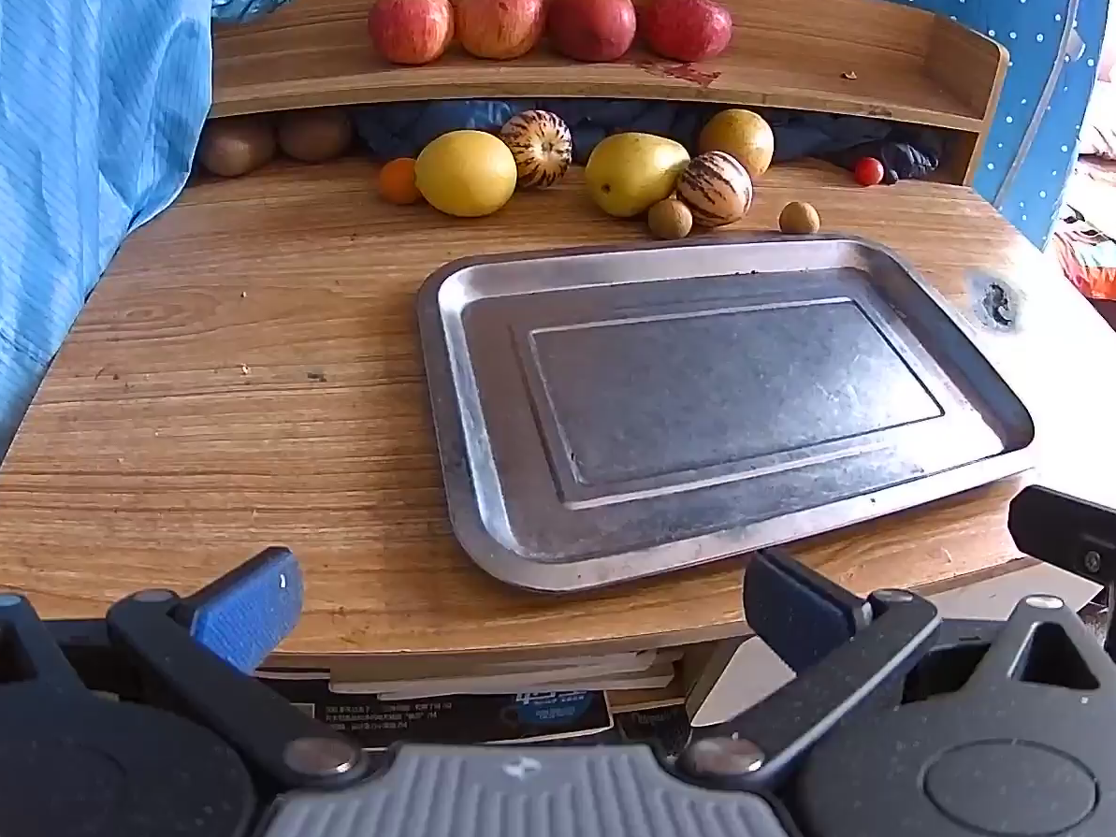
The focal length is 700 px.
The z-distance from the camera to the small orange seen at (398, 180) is 428 mm.
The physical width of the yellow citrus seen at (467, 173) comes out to 63 mm.
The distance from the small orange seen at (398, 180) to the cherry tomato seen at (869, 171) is 365 mm.
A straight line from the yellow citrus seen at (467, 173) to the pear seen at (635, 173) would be 102 mm long.
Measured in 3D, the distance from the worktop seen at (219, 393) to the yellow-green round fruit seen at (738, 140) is 370 mm.
